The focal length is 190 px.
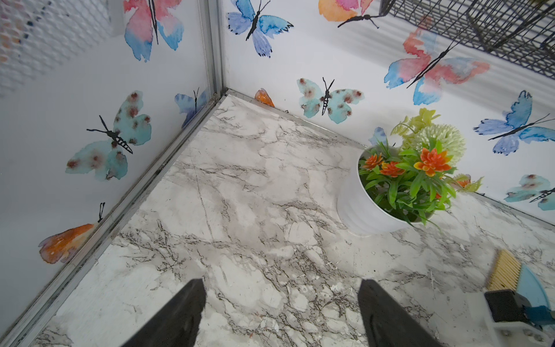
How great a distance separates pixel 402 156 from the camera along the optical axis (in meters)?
0.280

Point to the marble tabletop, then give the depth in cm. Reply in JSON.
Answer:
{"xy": [240, 186], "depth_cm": 37.4}

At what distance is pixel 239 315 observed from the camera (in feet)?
0.906

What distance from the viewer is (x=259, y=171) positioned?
39.8 cm

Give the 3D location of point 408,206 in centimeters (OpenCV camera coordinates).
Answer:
(16.1, 3.4, 24.5)

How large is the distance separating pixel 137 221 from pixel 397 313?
1.189ft

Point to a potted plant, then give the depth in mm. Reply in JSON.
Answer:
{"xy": [405, 186], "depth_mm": 249}

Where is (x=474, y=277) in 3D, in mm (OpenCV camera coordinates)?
(372, 179, 371)

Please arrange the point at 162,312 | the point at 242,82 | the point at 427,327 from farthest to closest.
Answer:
the point at 242,82
the point at 427,327
the point at 162,312

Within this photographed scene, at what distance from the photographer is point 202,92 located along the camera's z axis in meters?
0.483

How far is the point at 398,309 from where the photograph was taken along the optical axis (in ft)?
0.237

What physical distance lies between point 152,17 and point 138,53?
0.185ft

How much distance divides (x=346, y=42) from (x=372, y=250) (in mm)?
368

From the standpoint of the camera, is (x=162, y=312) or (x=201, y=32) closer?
(x=162, y=312)

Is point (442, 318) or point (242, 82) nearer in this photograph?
point (442, 318)

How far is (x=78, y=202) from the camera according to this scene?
0.296 metres

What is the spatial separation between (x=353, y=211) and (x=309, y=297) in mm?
144

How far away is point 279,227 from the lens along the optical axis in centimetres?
34.9

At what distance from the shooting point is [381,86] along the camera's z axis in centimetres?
40.2
